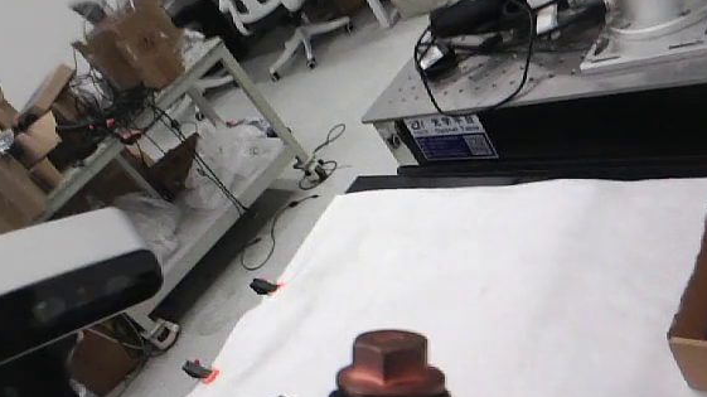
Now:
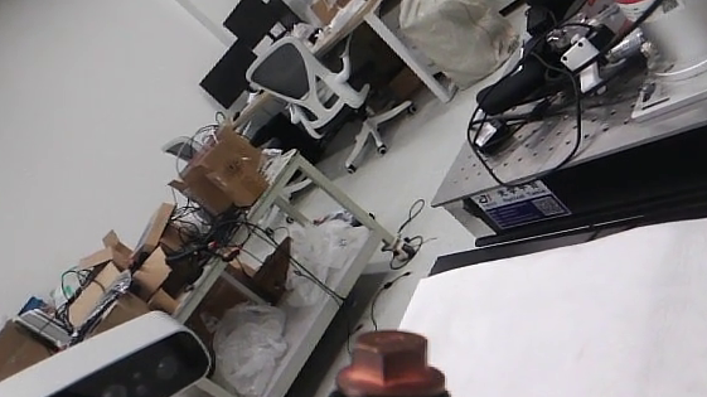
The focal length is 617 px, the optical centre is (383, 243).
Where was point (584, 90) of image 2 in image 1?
[538, 31]
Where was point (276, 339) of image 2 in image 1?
[167, 236]
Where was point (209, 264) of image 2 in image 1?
[105, 142]
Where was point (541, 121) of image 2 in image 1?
[488, 56]
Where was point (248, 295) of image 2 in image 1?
[143, 185]
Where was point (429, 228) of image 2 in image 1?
[345, 155]
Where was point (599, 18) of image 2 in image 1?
out of view
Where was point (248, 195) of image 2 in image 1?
[160, 77]
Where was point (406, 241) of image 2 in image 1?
[320, 163]
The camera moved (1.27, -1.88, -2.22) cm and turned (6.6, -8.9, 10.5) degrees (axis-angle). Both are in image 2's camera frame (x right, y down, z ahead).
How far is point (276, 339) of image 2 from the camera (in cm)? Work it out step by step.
Same point in image 1: (167, 236)
Lens distortion: small
Corrected for the turn = (167, 236) rotated by (-6.6, 8.9, -10.5) degrees = (277, 336)
Disparity in y = 336 − 339 = -3 px, too small to triangulate
Depth ≈ 272.0 cm
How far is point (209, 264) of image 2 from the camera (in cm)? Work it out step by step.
Same point in image 1: (105, 142)
Lens distortion: small
Corrected for the turn = (105, 142) rotated by (-6.6, 8.9, -10.5) degrees = (208, 258)
Disparity in y = 258 − 264 = -6 px, too small to triangulate
Depth ≈ 246.7 cm
